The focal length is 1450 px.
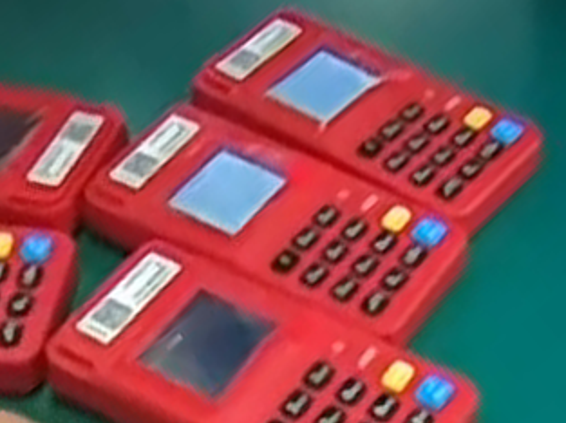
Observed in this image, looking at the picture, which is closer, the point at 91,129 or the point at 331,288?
the point at 331,288

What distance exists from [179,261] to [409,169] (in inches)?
3.66

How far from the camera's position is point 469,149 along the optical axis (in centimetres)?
50.4

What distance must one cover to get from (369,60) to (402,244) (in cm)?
9.7

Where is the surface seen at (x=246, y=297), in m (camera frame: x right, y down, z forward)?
(-0.011, 0.027, 0.449)

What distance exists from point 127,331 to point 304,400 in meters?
0.058

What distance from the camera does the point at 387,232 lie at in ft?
1.558

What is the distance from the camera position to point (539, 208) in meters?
0.494

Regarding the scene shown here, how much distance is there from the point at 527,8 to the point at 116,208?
0.224m

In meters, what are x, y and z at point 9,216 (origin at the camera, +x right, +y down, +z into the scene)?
(-0.091, 0.002, 0.480)

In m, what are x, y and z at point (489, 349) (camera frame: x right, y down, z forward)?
(0.063, 0.042, 0.440)

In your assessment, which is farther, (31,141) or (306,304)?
(31,141)

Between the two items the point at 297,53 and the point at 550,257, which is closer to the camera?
the point at 550,257

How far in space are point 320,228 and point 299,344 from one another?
2.04 inches

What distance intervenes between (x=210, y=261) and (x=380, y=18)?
242 mm

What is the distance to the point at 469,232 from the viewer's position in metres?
0.478

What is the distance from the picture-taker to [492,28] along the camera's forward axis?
619 mm

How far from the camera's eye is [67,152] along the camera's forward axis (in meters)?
0.496

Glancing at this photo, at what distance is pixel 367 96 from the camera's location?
1.729 ft

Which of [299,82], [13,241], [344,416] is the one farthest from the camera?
[299,82]

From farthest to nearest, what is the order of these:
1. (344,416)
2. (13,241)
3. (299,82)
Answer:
(299,82) → (13,241) → (344,416)

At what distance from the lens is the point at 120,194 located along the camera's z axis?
480 mm

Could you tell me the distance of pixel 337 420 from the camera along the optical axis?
16.43 inches
